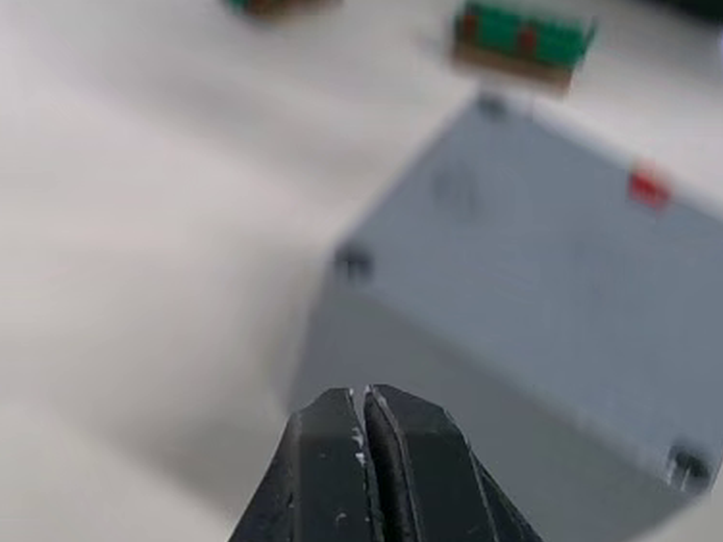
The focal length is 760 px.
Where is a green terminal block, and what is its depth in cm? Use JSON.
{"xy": [541, 47], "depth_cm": 25.2}
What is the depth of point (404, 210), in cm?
14.2
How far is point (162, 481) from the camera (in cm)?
17.3
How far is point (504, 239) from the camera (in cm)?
14.2
